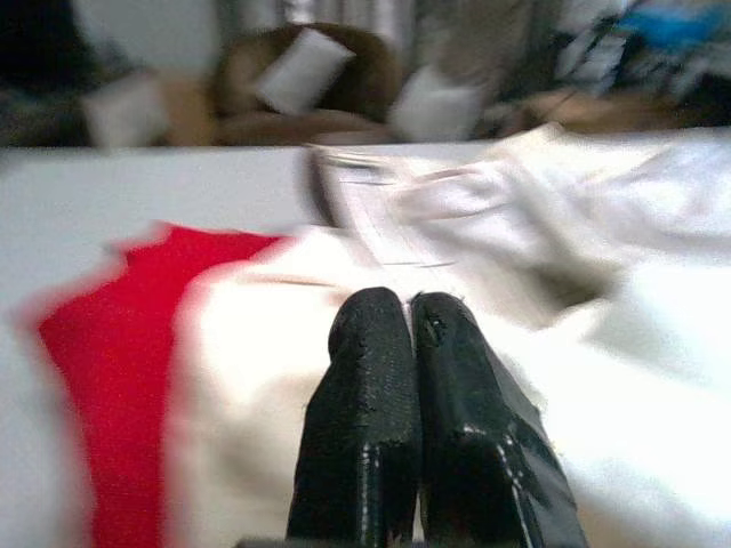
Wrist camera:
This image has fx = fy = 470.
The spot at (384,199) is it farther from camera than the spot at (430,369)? yes
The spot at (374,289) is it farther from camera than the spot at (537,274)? no
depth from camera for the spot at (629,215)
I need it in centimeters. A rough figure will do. 29 centimetres
